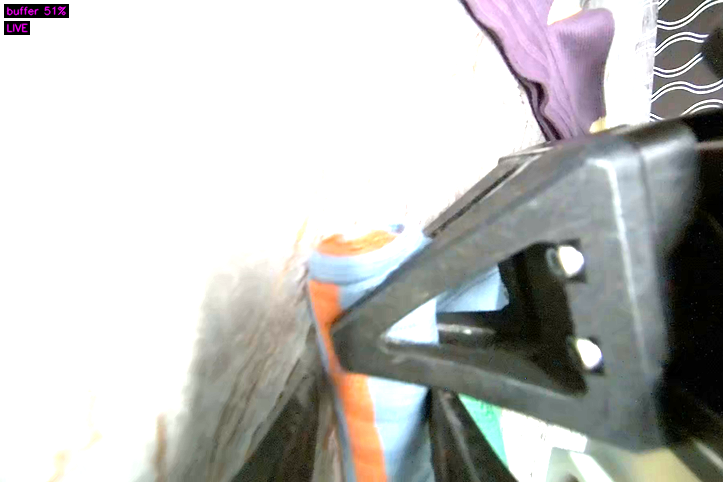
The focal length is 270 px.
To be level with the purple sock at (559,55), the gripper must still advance 16.2 cm.
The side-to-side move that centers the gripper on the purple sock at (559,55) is 13.6 cm to the right.
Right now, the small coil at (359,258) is 4.7 cm from the gripper tips.
